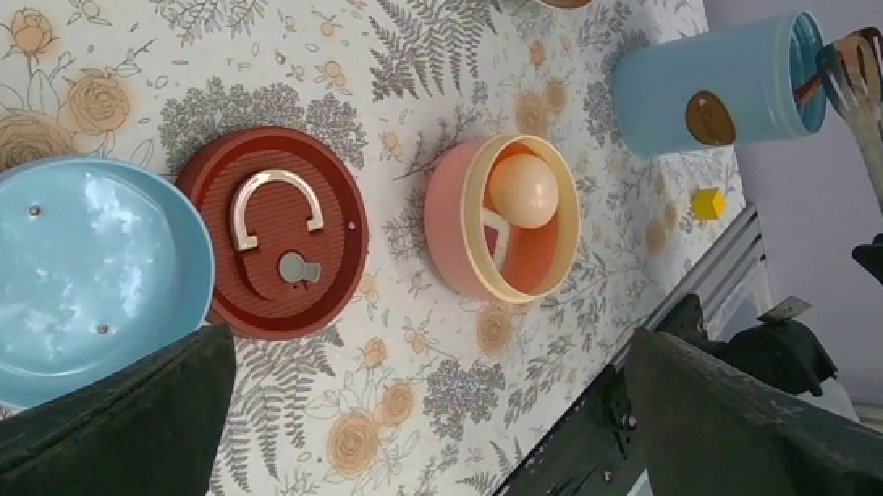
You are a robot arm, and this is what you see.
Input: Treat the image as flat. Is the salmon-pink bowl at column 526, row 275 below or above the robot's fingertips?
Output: above
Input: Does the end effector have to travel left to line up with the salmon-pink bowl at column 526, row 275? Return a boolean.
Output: false
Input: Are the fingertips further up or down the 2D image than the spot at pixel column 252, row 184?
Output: down
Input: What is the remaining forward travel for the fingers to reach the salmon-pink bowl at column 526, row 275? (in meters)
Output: 0.23
